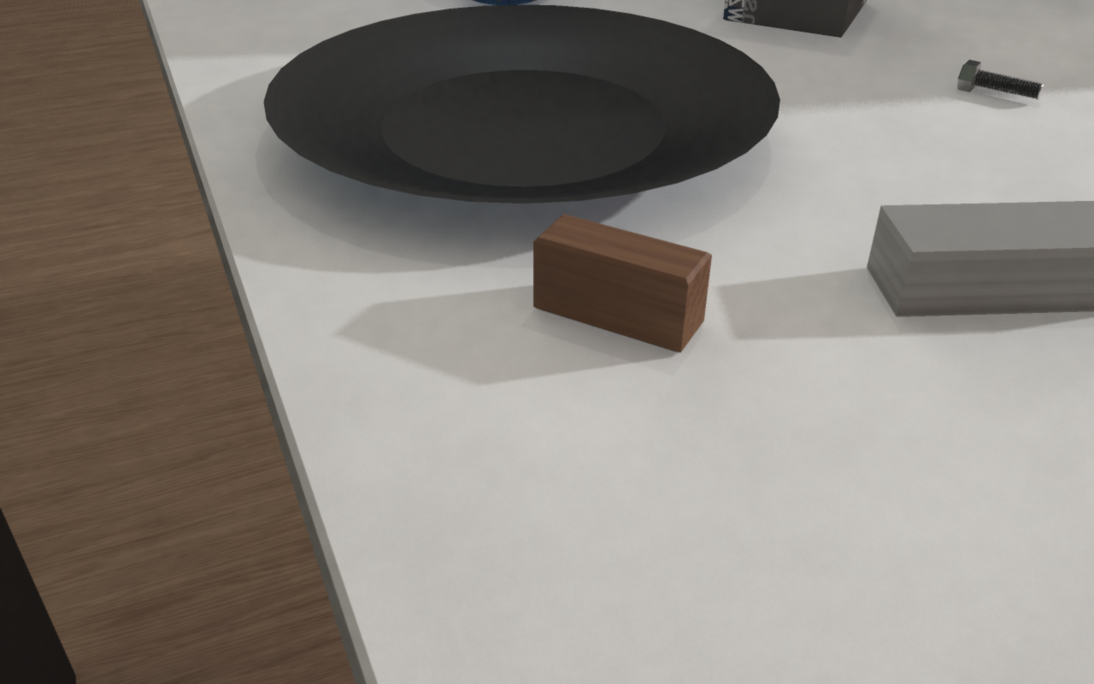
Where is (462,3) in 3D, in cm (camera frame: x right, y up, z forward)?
(-4.8, 19.4, 56.8)

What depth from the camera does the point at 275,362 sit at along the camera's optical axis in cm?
29.2

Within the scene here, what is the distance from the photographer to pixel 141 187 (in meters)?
2.059

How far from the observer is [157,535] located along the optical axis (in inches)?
50.29

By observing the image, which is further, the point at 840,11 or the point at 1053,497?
the point at 840,11

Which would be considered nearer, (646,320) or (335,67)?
(646,320)

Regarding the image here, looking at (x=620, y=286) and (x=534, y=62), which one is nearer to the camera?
(x=620, y=286)

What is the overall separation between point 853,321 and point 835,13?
0.271 m

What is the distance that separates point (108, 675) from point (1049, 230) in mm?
1105

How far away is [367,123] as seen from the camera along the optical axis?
41.7 centimetres

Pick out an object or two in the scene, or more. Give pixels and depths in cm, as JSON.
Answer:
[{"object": "bolt", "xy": [996, 81], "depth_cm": 45.6}]

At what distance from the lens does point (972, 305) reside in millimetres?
313

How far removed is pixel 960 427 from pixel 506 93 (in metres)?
0.261

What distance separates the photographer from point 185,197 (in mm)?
2024

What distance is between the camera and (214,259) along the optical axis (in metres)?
1.830

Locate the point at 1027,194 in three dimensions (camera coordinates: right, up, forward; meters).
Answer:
(0.186, 0.057, 0.382)

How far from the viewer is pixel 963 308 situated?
31.3 cm

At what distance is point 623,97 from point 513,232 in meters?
0.124
